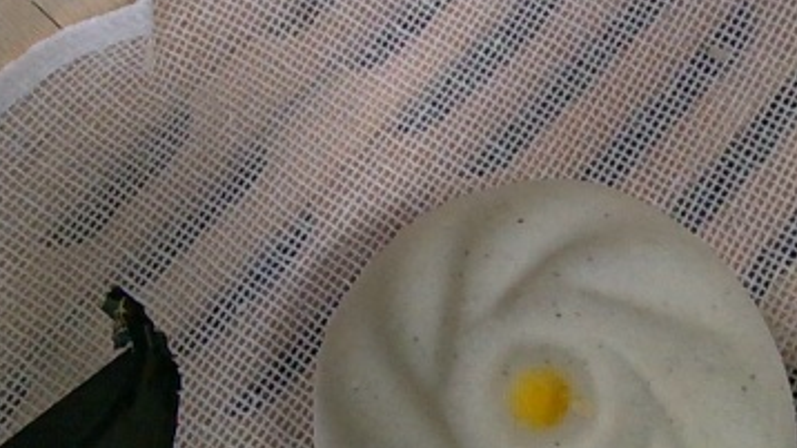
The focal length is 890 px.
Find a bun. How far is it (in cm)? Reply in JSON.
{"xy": [553, 422], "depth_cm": 8.9}
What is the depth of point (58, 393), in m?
0.12
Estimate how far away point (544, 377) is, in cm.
9.0
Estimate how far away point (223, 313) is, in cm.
12.8
